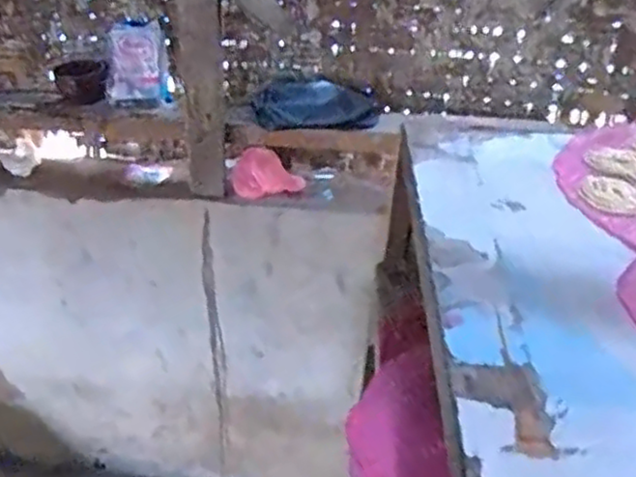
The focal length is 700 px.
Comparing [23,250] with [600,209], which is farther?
[23,250]

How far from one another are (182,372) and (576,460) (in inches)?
40.62

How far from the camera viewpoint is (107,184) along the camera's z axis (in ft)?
3.999

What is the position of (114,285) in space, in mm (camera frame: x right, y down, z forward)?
(-394, 91, 1335)

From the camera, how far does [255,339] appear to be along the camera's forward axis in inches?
53.84

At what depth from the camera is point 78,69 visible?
121.6 cm

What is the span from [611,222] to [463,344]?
0.898 ft

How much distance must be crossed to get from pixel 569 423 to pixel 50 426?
4.177 ft

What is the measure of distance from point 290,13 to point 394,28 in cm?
17.7

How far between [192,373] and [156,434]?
190 millimetres

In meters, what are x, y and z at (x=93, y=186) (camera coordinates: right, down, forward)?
(-0.401, -0.092, 1.220)

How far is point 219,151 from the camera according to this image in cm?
119.7

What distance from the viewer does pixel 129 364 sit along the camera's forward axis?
1448mm

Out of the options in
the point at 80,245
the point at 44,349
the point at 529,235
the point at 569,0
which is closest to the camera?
the point at 529,235

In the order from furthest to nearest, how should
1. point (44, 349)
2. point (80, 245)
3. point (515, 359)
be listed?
point (44, 349) > point (80, 245) > point (515, 359)

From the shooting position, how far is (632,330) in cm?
65.0

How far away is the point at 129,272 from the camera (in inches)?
51.50

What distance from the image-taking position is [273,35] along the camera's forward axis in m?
1.176

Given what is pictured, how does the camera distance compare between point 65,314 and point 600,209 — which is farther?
point 65,314

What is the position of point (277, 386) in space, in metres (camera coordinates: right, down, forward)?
(-0.083, 0.295, 1.418)

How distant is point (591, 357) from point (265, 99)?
0.699m

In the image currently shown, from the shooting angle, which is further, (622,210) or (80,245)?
(80,245)

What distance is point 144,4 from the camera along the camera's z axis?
1119 mm
